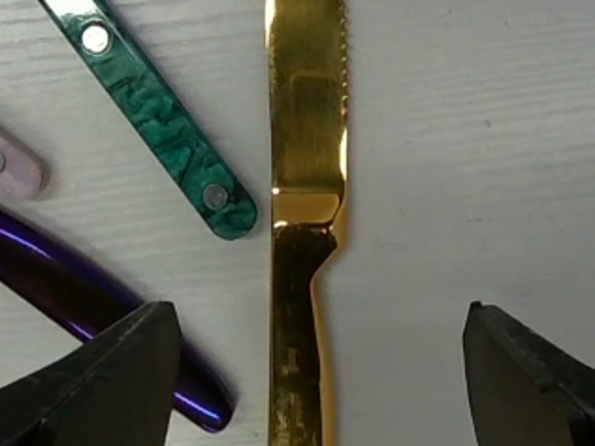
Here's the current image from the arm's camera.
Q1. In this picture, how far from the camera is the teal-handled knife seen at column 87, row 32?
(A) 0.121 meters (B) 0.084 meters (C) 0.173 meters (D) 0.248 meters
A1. (C) 0.173 meters

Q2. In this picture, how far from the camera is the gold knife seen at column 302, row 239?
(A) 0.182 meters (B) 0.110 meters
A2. (A) 0.182 meters

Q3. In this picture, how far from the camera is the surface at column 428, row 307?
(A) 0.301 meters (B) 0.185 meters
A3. (B) 0.185 meters

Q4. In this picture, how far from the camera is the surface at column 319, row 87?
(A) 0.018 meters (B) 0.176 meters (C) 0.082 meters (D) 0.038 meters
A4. (B) 0.176 meters

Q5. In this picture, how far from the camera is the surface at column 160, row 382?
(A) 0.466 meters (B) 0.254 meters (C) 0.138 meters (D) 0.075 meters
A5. (C) 0.138 meters

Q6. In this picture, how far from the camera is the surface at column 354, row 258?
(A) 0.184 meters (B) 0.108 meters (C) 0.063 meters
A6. (A) 0.184 meters

